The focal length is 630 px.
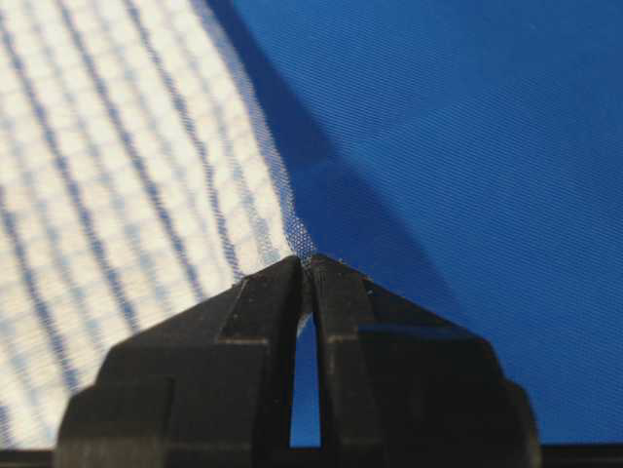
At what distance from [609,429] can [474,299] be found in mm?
59

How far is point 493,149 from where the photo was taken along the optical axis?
0.802 ft

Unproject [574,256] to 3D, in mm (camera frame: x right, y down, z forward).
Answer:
(97, 5, 228)

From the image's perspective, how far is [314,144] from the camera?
24.6cm

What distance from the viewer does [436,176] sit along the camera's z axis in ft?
0.789

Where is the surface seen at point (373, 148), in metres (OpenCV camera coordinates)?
(0.026, -0.037, 0.245)

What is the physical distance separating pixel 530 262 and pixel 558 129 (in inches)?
2.29

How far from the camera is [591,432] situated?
0.674 ft

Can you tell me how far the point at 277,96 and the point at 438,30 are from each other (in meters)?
0.074

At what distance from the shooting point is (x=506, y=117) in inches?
9.83

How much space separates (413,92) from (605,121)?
7.6 centimetres

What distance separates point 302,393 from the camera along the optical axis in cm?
21.2

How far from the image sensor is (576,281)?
225 mm

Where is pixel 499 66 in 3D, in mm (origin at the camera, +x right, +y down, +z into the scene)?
(79, -72, 258)

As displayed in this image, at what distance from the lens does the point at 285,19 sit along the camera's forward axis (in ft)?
0.875

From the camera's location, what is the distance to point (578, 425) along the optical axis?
20.7 centimetres

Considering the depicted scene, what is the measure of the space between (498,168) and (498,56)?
0.052 m

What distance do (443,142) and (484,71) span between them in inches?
1.50
